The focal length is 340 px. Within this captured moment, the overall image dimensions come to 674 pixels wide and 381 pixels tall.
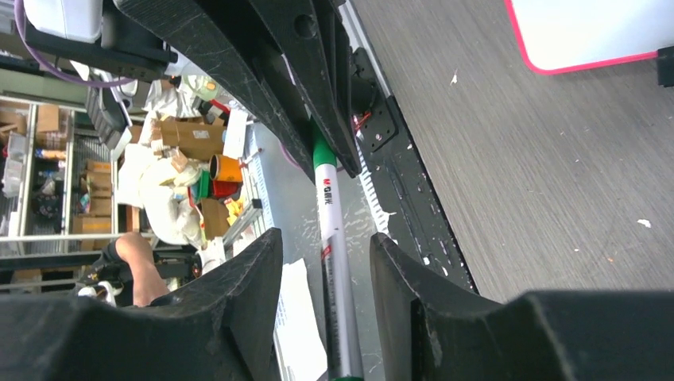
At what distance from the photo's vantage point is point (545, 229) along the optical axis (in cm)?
38.6

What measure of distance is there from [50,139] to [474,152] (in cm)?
457.0

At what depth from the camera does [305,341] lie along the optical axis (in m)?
0.752

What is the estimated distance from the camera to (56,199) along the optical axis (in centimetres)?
345.7

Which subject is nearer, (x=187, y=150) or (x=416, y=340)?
(x=416, y=340)

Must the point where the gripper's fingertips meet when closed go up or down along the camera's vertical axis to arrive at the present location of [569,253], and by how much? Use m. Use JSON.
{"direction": "down", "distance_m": 0.045}

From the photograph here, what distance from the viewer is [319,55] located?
134 mm

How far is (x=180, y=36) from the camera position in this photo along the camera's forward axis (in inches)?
4.76

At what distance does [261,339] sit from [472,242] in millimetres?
415

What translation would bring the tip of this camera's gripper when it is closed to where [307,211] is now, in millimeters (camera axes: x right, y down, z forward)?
(-52, 19, 622)

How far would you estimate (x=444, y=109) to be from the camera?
49.8cm

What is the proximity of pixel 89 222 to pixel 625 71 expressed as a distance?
4199mm

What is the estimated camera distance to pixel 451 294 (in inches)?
3.04

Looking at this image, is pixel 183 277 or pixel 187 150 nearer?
pixel 183 277

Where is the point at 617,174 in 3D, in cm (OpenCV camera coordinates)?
(28.2, -2.0, 33.6)

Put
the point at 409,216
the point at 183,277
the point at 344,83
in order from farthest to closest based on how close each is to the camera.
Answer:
the point at 183,277 > the point at 409,216 > the point at 344,83

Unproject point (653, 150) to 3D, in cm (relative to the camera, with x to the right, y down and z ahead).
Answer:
(29.8, -4.1, 31.5)

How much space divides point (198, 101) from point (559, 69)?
1381 mm

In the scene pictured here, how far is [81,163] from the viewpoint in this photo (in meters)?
3.697

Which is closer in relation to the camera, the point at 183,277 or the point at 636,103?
the point at 636,103

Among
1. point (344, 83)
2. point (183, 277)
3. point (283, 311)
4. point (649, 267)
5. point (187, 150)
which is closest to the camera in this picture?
point (344, 83)

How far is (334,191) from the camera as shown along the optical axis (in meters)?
0.149

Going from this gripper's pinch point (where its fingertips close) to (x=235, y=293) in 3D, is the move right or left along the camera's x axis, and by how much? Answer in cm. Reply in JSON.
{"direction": "left", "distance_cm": 1.9}

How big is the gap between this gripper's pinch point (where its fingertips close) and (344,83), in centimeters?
8.4

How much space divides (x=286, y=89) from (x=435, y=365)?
0.460 feet

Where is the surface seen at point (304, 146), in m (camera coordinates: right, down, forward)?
(-0.013, -0.023, 0.164)

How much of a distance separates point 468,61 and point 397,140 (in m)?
0.157
